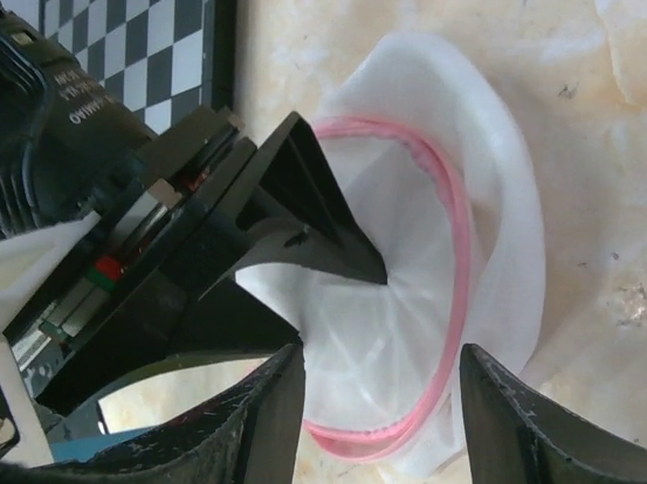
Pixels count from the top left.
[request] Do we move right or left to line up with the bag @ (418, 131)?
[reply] Right
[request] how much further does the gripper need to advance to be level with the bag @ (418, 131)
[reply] 111 millimetres
